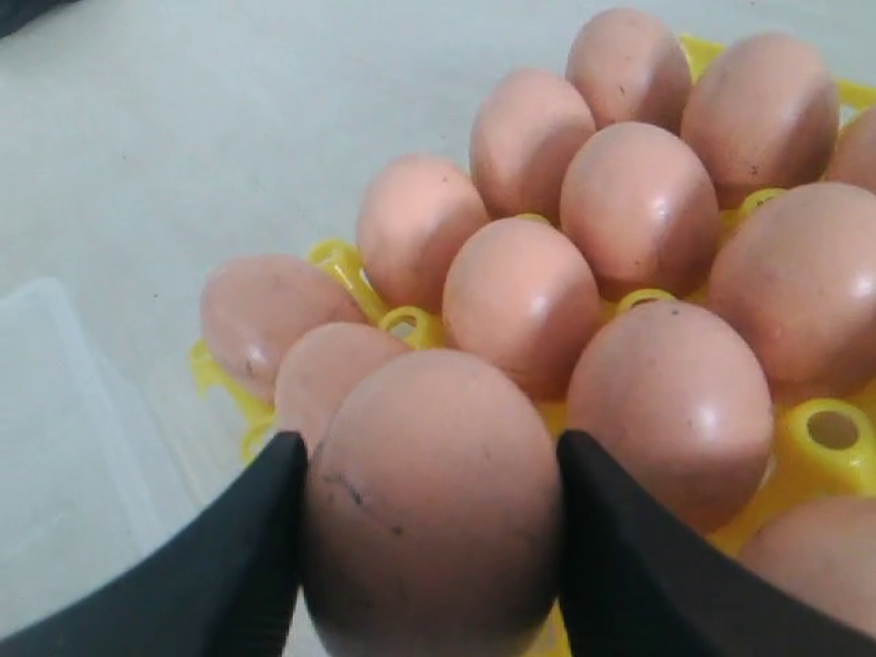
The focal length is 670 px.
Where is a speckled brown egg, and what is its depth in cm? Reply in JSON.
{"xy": [431, 522], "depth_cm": 8.7}
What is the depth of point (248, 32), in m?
0.492
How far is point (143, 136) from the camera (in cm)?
42.7
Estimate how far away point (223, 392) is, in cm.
26.4
